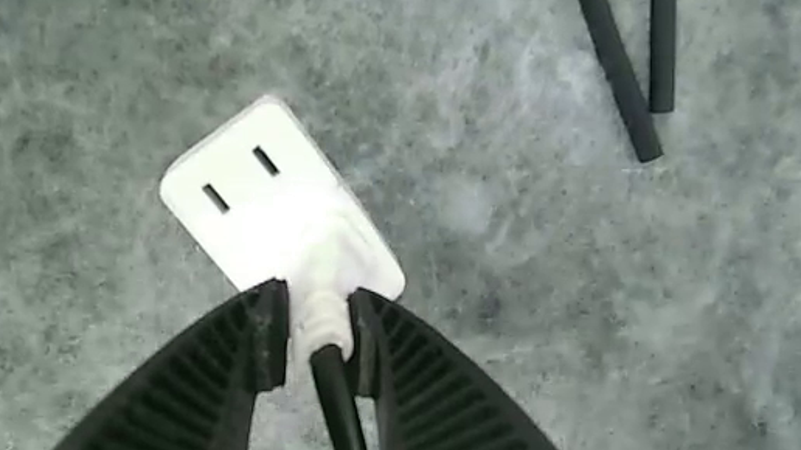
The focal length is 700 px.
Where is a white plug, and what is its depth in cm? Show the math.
Location: (258, 196)
Edge pixels: (233, 283), (346, 188)
Size in the image = √((346 - 233)² + (283 - 188)²) = 148 px
True size ≈ 3.2 cm
Depth = focal length · true size / size in the image = 700 · 3.2 / 148 = 15.1 cm
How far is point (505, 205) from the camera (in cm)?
14.7
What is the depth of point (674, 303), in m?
0.157
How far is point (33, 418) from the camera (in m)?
0.158
